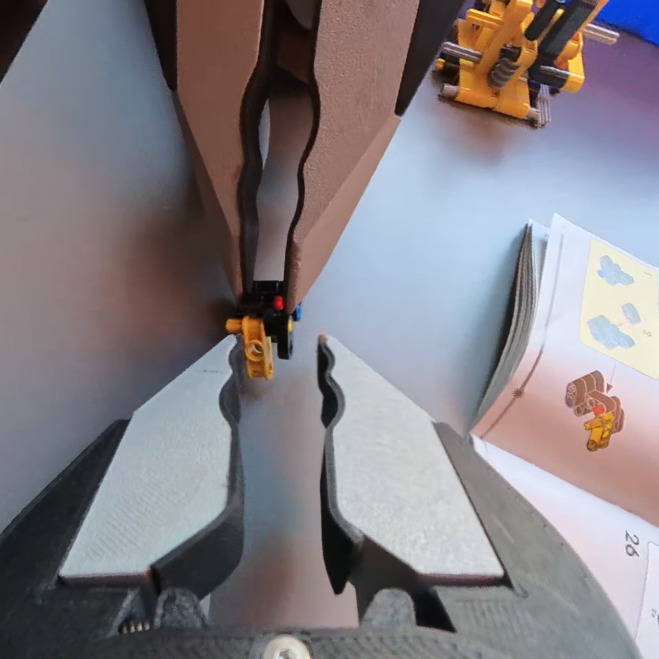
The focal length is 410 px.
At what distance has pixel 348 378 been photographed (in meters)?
0.111

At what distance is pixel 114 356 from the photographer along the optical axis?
5.51 inches

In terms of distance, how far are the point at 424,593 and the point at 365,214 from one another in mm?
166

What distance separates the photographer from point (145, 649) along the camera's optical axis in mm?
44

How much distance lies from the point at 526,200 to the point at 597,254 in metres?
0.046

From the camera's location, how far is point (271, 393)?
0.153 meters

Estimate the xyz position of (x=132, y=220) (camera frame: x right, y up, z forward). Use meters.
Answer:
(-0.080, 0.042, 0.163)

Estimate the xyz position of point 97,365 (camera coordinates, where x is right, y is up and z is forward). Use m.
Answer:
(-0.084, -0.013, 0.137)

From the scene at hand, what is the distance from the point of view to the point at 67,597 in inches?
2.03

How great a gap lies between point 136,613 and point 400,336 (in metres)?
0.144

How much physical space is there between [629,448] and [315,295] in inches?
5.41

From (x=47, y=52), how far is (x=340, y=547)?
229mm

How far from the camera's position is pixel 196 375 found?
0.346ft

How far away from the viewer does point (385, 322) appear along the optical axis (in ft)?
0.593

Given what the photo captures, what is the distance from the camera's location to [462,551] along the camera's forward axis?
0.066 meters

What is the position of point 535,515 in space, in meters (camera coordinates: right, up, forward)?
(0.036, -0.034, 0.074)

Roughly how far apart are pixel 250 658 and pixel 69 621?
2.7 centimetres

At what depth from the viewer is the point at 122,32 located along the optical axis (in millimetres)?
196
